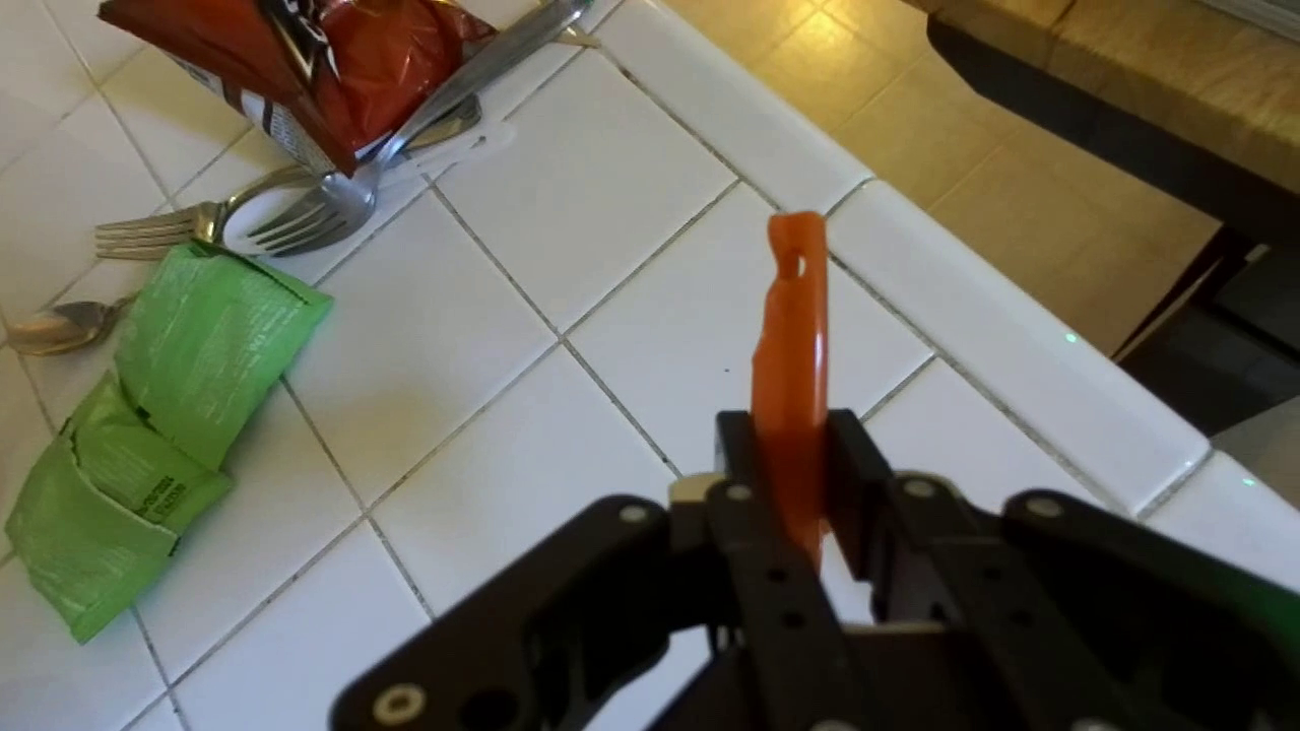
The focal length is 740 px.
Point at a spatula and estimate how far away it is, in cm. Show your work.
Position in the image: (796, 314)
Edge pixels: (752, 387), (827, 387)
Apparent span = 827 - 752 = 75 px
Actual span ~ 1.6 cm
Distance = focal length * actual span / apparent span = 740 * 1.6 / 75 = 15.8 cm
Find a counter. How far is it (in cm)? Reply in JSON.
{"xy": [509, 499], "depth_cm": 30.8}
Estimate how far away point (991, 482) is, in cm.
26.4
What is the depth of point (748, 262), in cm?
31.5
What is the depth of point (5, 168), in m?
0.46
